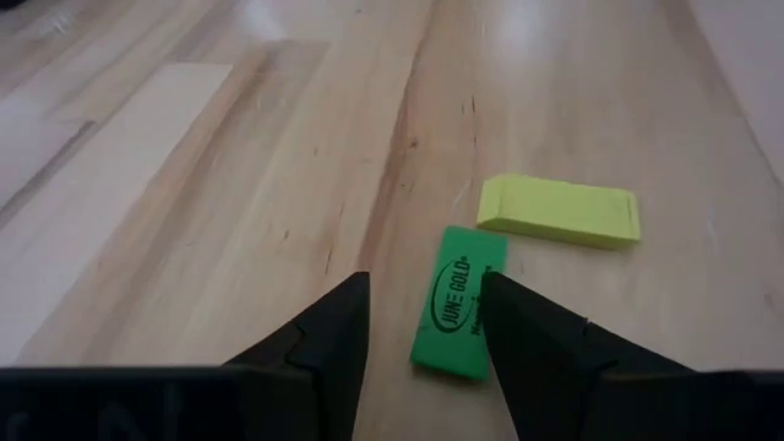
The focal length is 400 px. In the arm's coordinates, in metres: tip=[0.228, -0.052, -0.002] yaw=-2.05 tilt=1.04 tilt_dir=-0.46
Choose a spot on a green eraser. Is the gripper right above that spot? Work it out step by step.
Green eraser: at (459, 300)
Spot straight below the gripper: (430, 305)
Offset right in the image ~ 0.008 m
Offset up in the image ~ 0.001 m
Image right, in the arm's axes = (cos(yaw), sin(yaw)) = (cos(-2.05), sin(-2.05)) = (-0.461, -0.887)
Image up, in the arm's axes = (-sin(yaw), cos(yaw)) = (0.887, -0.461)
Move = offset right * image right + offset up * image up = 0.008 * (-0.461, -0.887) + 0.001 * (0.887, -0.461) = (-0.003, -0.008) m
New position = tip + move = (0.228, -0.052) + (-0.003, -0.008) = (0.225, -0.060) m
Length of the move = sqrt((-0.003)**2 + (-0.008)**2) = 0.009 m
Lined up (within 0.02 m)? 0.009 < 0.02, so yes
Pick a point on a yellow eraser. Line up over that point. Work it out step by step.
Yellow eraser: at (560, 210)
Spot straight below the gripper: (430, 305)
Offset right in the image ~ 0.045 m
Offset up in the image ~ 0.032 m
Image right, in the arm's axes = (cos(yaw), sin(yaw)) = (cos(-2.05), sin(-2.05)) = (-0.461, -0.887)
Image up, in the arm's axes = (-sin(yaw), cos(yaw)) = (0.887, -0.461)
Move = offset right * image right + offset up * image up = 0.045 * (-0.461, -0.887) + 0.032 * (0.887, -0.461) = (0.008, -0.055) m
New position = tip + move = (0.228, -0.052) + (0.008, -0.055) = (0.236, -0.107) m
Length of the move = sqrt(0.008**2 + (-0.055)**2) = 0.056 m
Lined up already (within 0.02 m)? 0.056 >= 0.02, so no
